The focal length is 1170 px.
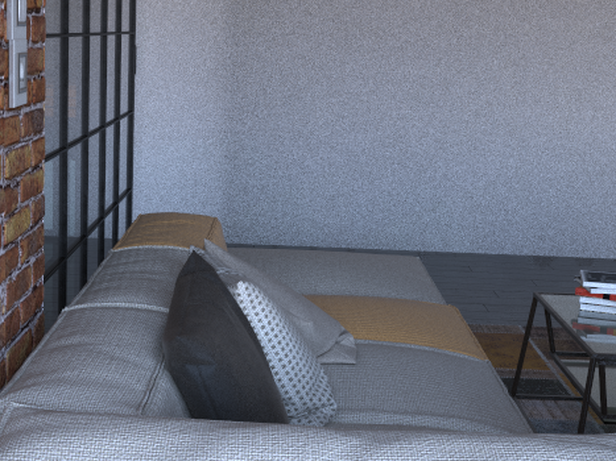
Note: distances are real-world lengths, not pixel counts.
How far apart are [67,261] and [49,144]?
1.84 feet

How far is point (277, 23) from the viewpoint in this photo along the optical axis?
21.6ft

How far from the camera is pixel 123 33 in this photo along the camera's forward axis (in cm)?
518

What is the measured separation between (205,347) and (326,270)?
2.10m

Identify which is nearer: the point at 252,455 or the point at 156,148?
the point at 252,455

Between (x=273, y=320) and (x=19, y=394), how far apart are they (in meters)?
0.71

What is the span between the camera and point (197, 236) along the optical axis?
3444 millimetres

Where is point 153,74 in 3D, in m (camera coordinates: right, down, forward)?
(-0.87, -0.88, 6.62)

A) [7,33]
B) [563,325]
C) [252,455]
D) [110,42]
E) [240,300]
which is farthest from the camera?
[110,42]

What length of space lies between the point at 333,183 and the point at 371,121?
1.37 feet

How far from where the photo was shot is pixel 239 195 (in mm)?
6747

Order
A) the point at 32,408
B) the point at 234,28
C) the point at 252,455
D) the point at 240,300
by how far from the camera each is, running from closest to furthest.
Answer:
the point at 252,455 → the point at 32,408 → the point at 240,300 → the point at 234,28

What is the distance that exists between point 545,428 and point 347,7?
3425 mm

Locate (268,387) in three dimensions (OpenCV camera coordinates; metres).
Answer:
(-0.08, 0.31, 2.28)

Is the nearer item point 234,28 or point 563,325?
point 563,325

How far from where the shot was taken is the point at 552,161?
674 cm

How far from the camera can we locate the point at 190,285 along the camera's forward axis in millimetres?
2393

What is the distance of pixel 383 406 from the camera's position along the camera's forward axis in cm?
265

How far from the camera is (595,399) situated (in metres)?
3.48

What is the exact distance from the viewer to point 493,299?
564 centimetres

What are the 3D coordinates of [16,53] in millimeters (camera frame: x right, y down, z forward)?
(-554, -337, 2232)

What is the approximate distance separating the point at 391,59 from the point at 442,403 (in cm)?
416
